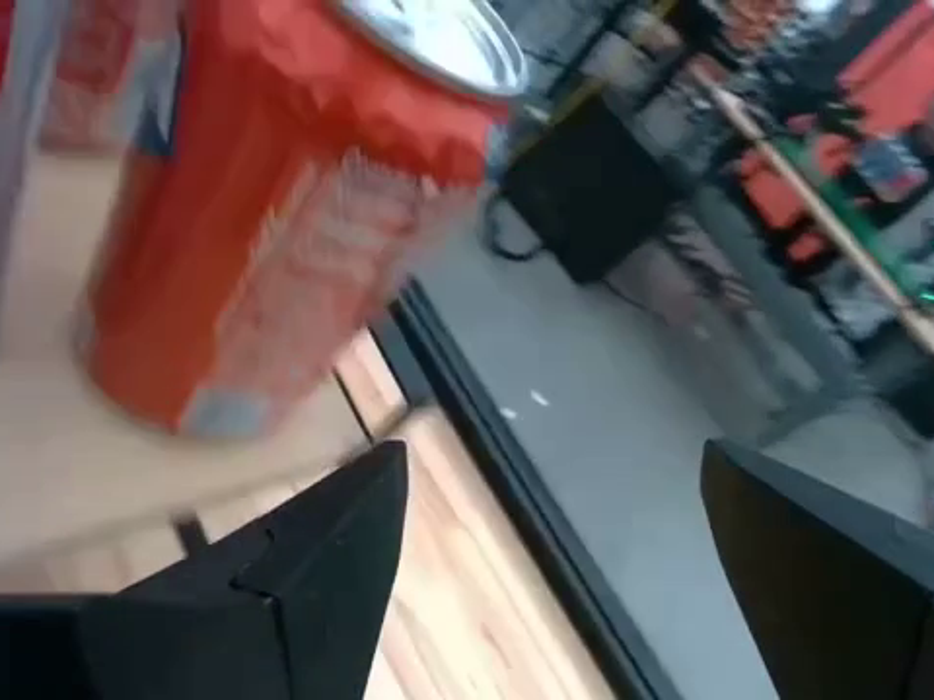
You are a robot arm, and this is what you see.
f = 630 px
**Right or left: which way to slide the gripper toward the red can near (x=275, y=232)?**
With respect to the fingers, the red can near (x=275, y=232) is located on the left.

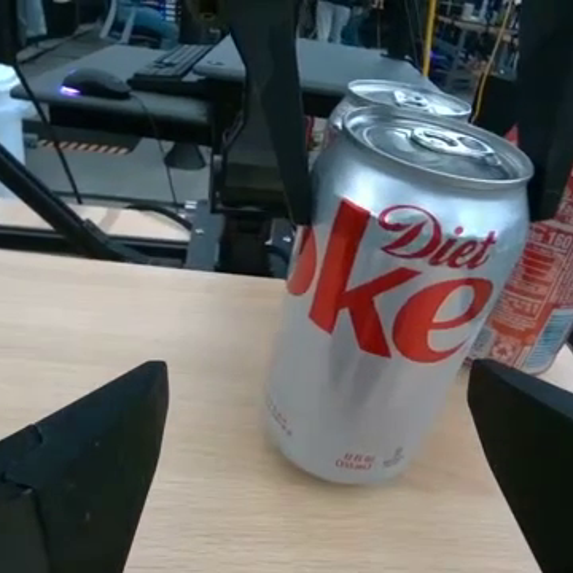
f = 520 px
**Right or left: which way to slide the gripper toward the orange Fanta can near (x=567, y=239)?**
With respect to the fingers, the orange Fanta can near (x=567, y=239) is located on the right.

